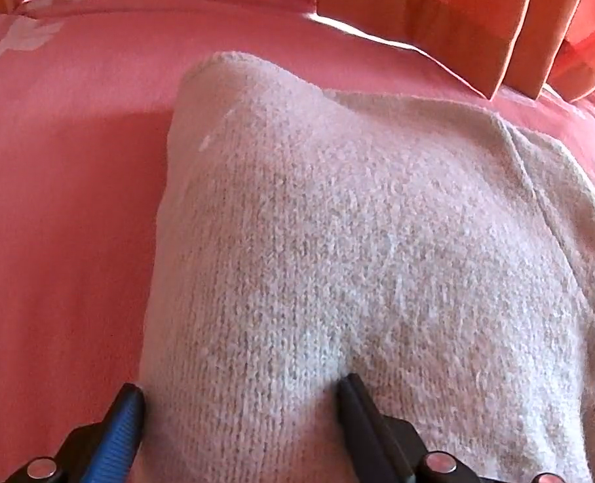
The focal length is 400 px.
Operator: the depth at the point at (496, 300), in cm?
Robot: 14.9 centimetres or so.
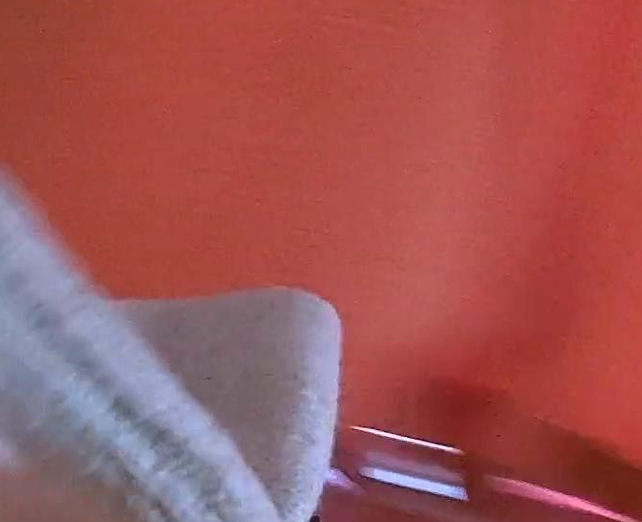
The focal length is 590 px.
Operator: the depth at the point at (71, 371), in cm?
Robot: 7.5 centimetres or so.
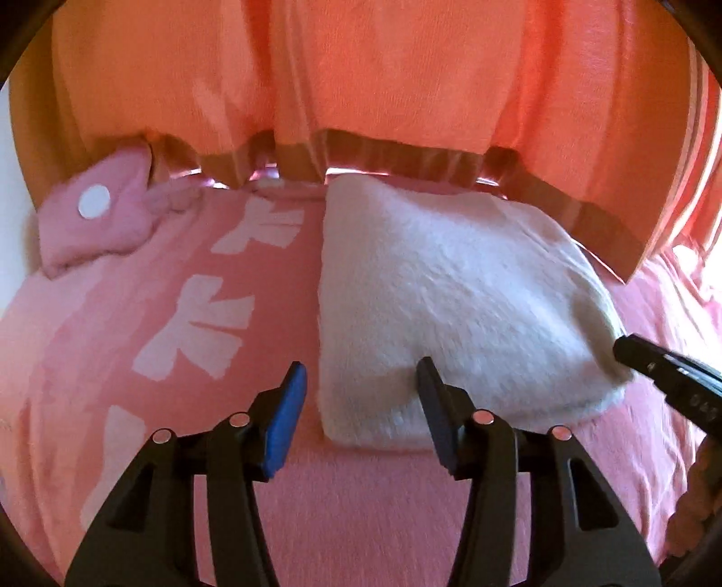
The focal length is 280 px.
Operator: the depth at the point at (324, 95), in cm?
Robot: 26.1 centimetres or so.
